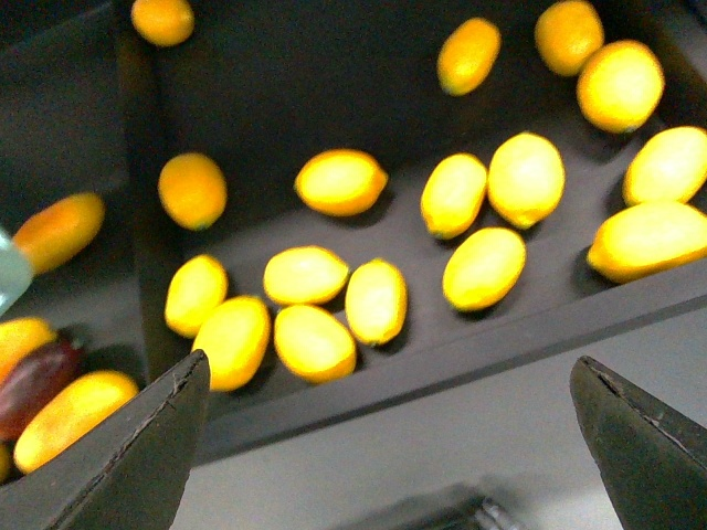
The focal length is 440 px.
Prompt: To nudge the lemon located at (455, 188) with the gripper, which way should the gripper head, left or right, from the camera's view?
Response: Right

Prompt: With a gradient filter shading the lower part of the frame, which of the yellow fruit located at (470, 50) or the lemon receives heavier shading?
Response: The lemon

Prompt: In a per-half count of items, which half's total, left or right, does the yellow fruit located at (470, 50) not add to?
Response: Left

